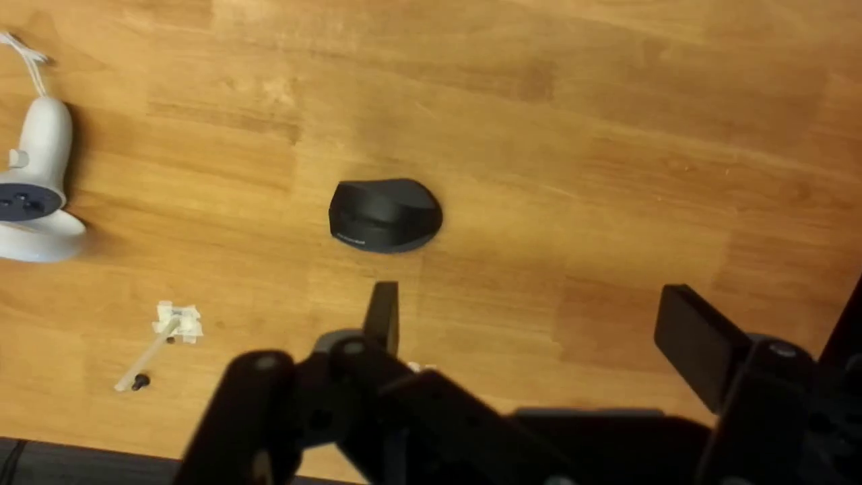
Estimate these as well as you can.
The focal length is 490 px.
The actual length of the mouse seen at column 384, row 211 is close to 0.101 meters.
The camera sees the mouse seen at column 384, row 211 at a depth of 0.433 meters.
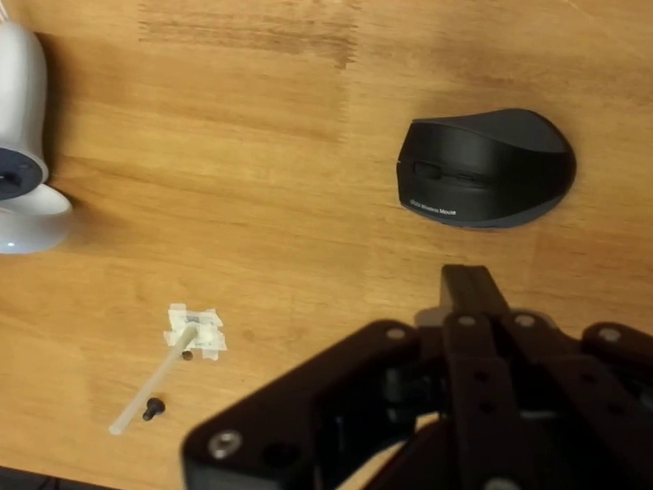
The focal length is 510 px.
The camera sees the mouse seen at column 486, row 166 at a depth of 0.280 meters.
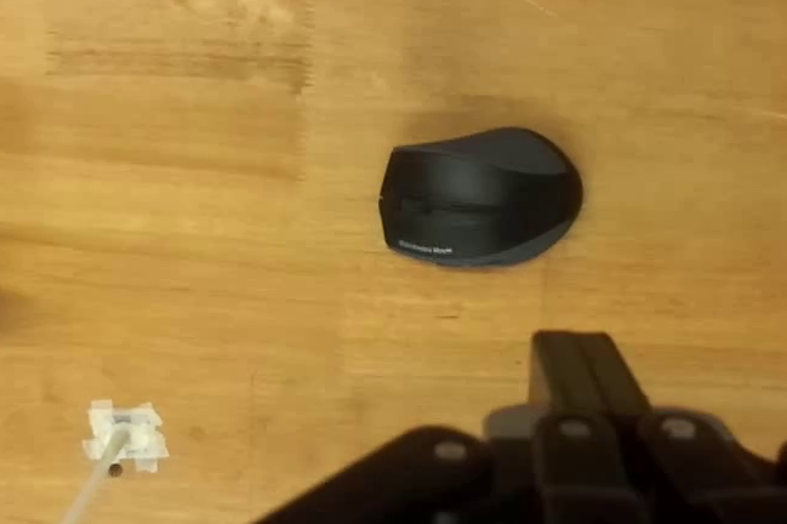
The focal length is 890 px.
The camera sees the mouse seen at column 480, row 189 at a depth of 0.435 meters.
